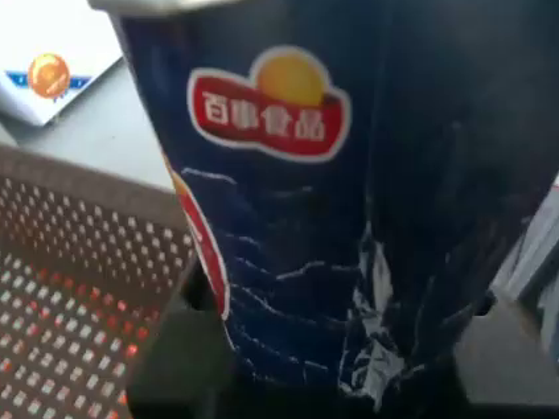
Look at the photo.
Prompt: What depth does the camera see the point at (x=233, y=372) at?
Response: About 6.5 centimetres

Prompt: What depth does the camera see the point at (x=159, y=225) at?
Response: About 22.4 centimetres

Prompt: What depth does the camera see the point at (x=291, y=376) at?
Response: About 6.2 centimetres

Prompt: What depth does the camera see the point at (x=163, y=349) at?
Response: About 6.8 centimetres

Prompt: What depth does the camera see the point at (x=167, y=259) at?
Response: About 23.7 centimetres

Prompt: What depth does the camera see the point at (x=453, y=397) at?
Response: About 6.3 centimetres

